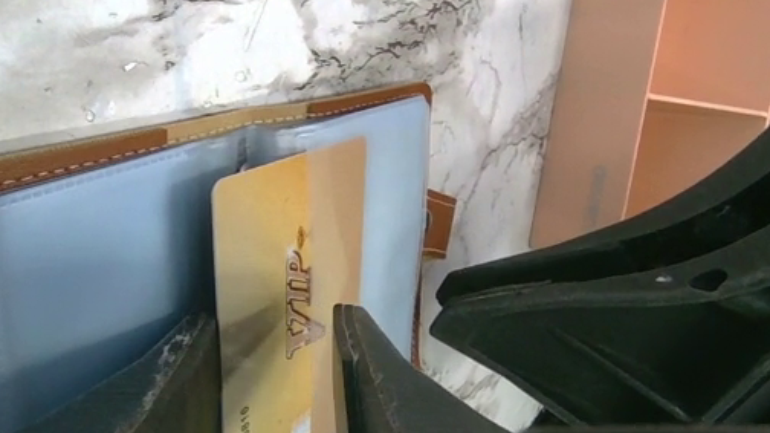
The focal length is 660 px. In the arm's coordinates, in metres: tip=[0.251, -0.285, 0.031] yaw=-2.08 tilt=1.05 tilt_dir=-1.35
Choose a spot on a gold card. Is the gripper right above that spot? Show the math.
Gold card: pixel (284, 205)
Going straight down, the gripper lands at: (271, 316)
Offset right in the picture ≈ 0.003 m
Offset up in the picture ≈ 0.026 m
Picture right, in the arm's axes = (cos(yaw), sin(yaw)) = (cos(-2.08), sin(-2.08)) = (-0.487, -0.873)
Picture up, in the arm's axes = (-sin(yaw), cos(yaw)) = (0.873, -0.487)
Move = offset right × picture right + offset up × picture up = 0.003 × (-0.487, -0.873) + 0.026 × (0.873, -0.487) = (0.021, -0.015) m
Goal = tip + move = (0.251, -0.285) + (0.021, -0.015) = (0.272, -0.300) m
Length of the move = √(0.021² + (-0.015)²) = 0.026 m
Lined up (within 0.02 m)? 0.026 ≥ 0.02, so no
